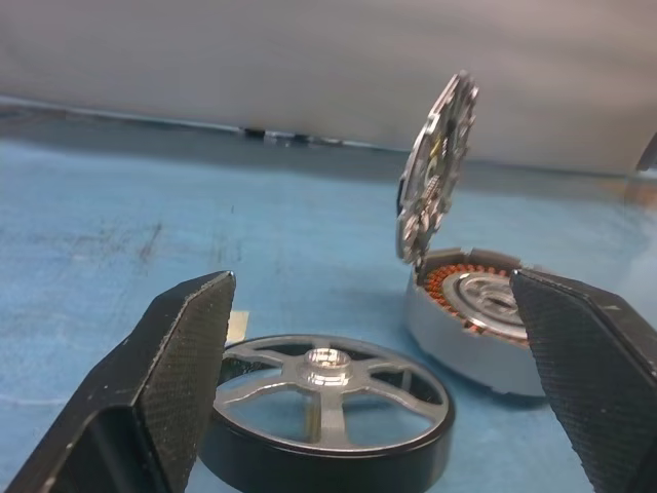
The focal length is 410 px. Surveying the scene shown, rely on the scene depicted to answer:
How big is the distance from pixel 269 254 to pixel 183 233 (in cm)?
7.0

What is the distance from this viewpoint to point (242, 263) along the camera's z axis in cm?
28.9

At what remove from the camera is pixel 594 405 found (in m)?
0.07

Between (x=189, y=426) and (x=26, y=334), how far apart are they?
6.40 inches

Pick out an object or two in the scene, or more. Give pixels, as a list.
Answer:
- spoked rotor [325,410]

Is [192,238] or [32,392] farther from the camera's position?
[192,238]

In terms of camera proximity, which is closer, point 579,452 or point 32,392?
point 579,452

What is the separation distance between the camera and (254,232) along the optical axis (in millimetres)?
336

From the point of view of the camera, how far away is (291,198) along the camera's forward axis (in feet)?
1.39

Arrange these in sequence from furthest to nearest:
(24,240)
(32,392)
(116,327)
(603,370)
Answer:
(24,240), (116,327), (32,392), (603,370)

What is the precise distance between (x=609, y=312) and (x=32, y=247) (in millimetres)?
308

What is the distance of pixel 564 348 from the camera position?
0.263 ft

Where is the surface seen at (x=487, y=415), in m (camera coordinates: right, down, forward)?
(0.073, 0.076, 0.188)

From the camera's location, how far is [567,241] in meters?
0.44

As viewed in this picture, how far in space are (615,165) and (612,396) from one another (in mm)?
896

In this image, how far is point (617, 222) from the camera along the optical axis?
534mm

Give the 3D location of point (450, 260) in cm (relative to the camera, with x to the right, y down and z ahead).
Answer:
(7.4, 0.6, 25.1)

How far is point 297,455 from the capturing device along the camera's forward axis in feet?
0.39
